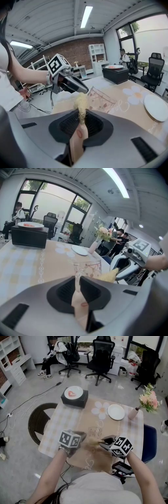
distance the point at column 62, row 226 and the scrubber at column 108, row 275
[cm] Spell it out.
Two hundred fifty-five centimetres
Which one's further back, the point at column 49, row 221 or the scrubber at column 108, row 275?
The point at column 49, row 221
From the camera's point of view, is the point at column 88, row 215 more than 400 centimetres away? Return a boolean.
False
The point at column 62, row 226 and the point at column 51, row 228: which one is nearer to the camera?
The point at column 51, row 228
